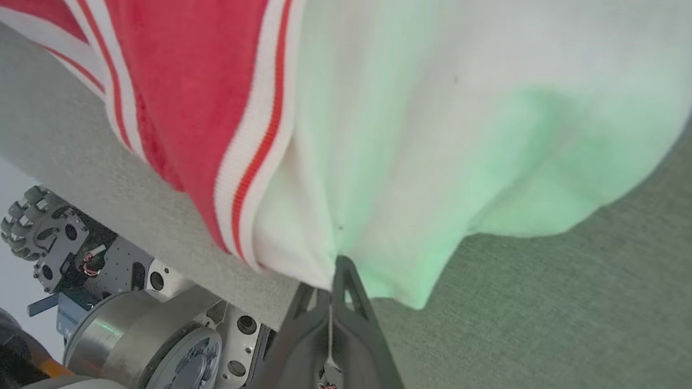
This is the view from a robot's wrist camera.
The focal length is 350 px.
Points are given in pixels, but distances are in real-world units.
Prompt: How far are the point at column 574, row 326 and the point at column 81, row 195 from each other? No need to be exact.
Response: 22 cm or so.

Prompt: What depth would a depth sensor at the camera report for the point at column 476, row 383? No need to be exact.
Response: I'd estimate 13 cm.

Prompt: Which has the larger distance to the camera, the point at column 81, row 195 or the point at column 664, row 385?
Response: Farther: the point at column 81, row 195

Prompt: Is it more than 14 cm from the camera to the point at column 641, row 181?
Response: no

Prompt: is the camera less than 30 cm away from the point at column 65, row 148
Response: yes

